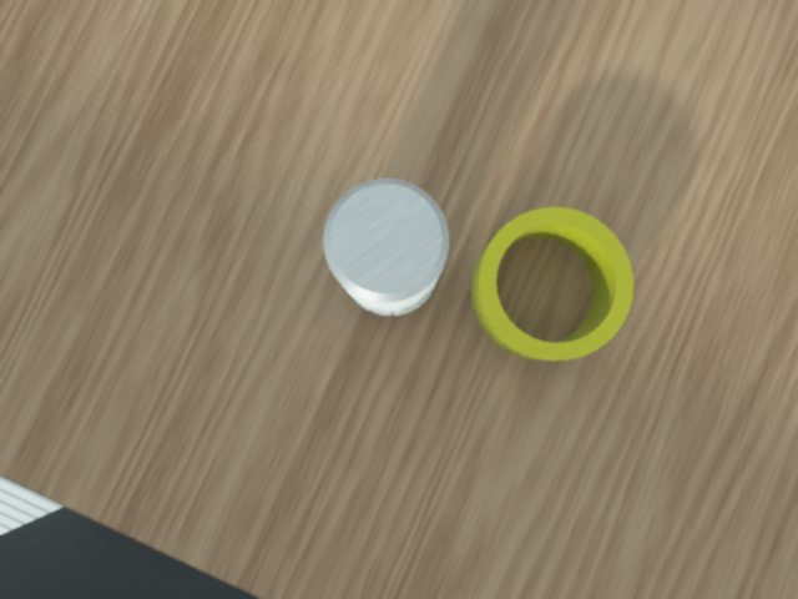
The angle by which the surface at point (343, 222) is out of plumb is 90 degrees.
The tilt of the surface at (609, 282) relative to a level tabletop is 90 degrees.
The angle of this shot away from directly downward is 5 degrees.
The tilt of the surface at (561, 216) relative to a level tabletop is 0 degrees.
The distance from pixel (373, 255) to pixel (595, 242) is 16 centimetres.
